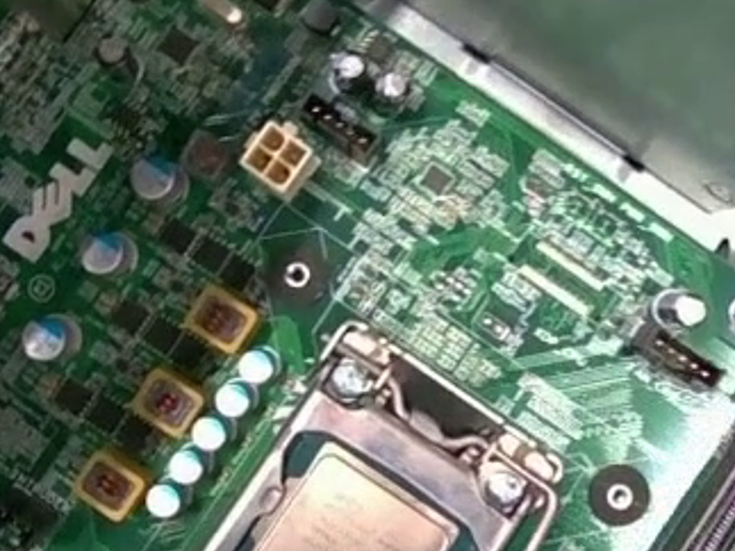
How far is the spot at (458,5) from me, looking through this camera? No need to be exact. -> 17 centimeters
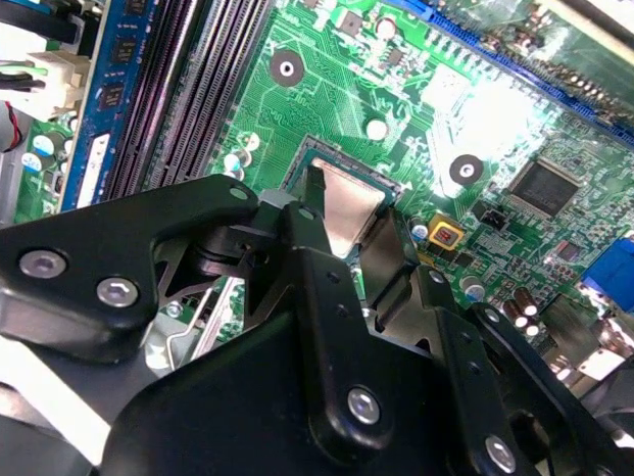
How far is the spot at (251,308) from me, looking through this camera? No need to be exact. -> 11 centimeters
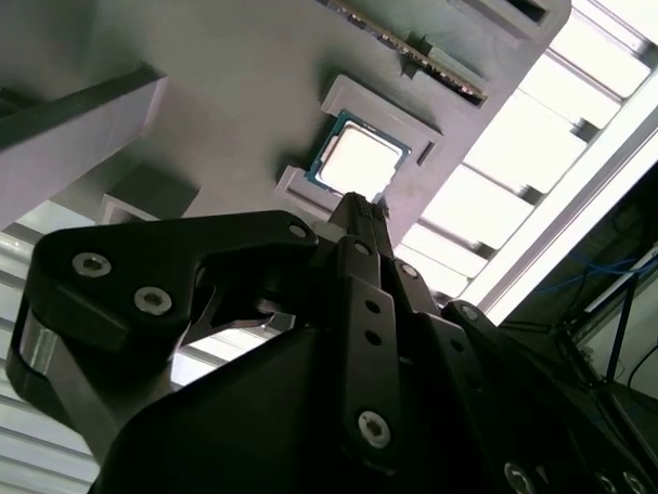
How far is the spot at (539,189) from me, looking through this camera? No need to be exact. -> 23 centimeters
